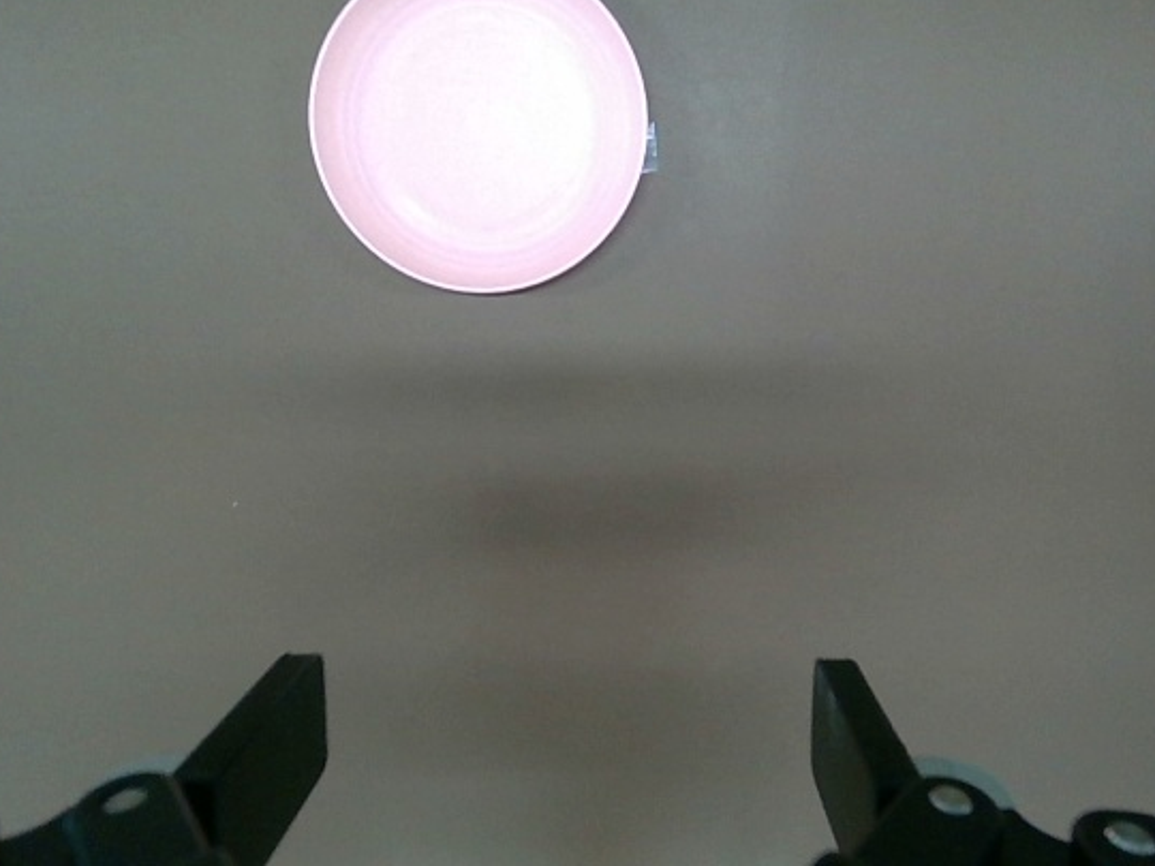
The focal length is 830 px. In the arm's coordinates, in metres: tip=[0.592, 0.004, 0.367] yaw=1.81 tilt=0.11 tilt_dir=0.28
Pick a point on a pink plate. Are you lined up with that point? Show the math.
Pink plate: at (478, 97)
Spot straight below the gripper: (605, 346)
Gap right in the picture ~ -0.073 m
Gap up in the picture ~ 0.156 m
Picture right, in the arm's axes = (cos(yaw), sin(yaw)) = (cos(1.81), sin(1.81)) = (-0.237, 0.972)
Picture up, in the arm's axes = (-sin(yaw), cos(yaw)) = (-0.972, -0.237)
Move = gap right * picture right + gap up * picture up = -0.073 * (-0.237, 0.972) + 0.156 * (-0.972, -0.237) = (-0.134, -0.108) m
Target = tip + move = (0.592, 0.004) + (-0.134, -0.108) = (0.458, -0.104) m
Distance to move = sqrt((-0.134)**2 + (-0.108)**2) = 0.172 m
Lined up (within 0.02 m)? 0.172 >= 0.02, so no
